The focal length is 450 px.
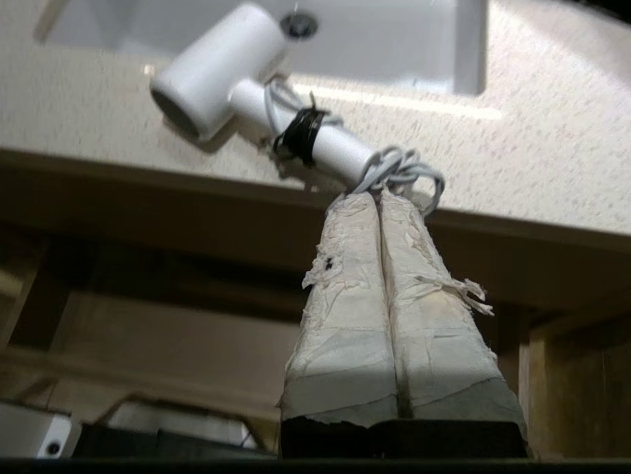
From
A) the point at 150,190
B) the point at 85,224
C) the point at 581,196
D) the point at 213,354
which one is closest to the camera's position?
the point at 581,196

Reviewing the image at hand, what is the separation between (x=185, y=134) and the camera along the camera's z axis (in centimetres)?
42.4

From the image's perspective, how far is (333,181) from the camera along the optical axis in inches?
15.72

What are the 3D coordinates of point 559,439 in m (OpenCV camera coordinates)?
(0.469, 0.387, 0.816)

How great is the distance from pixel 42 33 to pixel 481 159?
0.49 metres

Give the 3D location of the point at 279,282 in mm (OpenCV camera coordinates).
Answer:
(-67, 88, 862)

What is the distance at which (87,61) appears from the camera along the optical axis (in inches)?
18.18

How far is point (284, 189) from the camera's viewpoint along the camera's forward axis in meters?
0.41

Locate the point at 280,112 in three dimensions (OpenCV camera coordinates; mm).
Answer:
(-28, -100, 360)

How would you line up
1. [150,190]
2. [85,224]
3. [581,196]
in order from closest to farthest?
[581,196] → [150,190] → [85,224]

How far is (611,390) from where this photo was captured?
2.226 ft

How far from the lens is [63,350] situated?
939 millimetres

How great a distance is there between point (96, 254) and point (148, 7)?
57.2 centimetres

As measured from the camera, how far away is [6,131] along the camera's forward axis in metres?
0.44

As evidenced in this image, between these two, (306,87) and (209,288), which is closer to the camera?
(306,87)

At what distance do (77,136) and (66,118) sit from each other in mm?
25

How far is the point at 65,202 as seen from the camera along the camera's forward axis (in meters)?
0.61

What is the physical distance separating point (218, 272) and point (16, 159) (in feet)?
1.51

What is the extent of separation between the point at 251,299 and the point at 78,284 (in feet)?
1.31

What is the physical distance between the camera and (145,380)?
886mm

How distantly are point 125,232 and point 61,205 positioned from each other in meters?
0.10

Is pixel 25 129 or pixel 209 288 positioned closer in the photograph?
pixel 25 129
